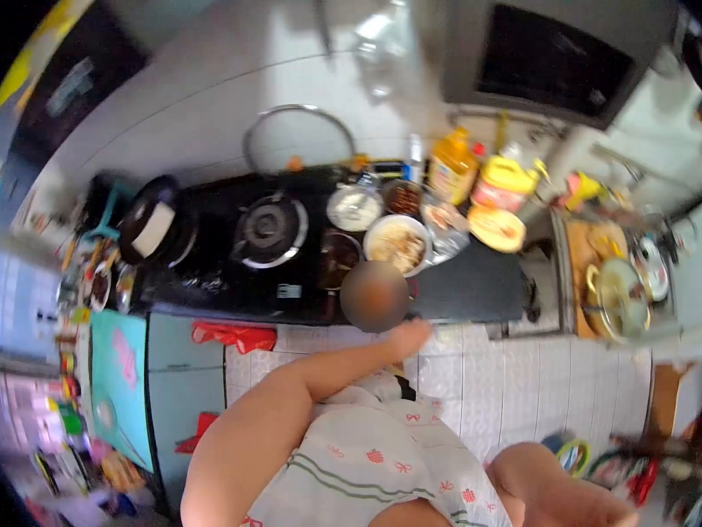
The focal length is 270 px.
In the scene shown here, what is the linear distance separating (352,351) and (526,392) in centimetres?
136.3

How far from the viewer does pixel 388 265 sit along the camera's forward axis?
691 millimetres

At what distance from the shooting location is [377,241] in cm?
72.5

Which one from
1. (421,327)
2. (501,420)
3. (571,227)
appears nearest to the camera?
(421,327)

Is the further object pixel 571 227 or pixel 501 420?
pixel 501 420

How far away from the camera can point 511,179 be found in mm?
580

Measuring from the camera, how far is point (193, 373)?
117.1 cm

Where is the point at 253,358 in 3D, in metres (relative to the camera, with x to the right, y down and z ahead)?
(-0.601, 0.569, 1.490)

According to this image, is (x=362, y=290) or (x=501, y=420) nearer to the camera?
(x=362, y=290)

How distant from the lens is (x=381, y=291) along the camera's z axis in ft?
2.197

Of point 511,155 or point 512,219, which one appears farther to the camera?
point 512,219

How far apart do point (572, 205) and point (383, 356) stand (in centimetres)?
79.5

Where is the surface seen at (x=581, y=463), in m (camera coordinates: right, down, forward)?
(1.240, 1.093, 0.739)

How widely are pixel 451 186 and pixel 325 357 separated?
0.539m

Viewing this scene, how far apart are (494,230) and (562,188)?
345mm

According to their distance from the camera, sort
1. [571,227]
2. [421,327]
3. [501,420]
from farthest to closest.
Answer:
[501,420] → [571,227] → [421,327]

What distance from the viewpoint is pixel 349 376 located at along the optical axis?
0.443 m

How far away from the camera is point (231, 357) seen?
1.481 meters

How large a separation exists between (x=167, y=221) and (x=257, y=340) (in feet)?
2.582

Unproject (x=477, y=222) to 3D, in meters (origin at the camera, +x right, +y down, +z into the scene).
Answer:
(0.355, -0.118, 0.700)

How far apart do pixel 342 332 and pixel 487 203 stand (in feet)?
3.471

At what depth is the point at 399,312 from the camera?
66.1cm

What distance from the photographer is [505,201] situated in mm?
654
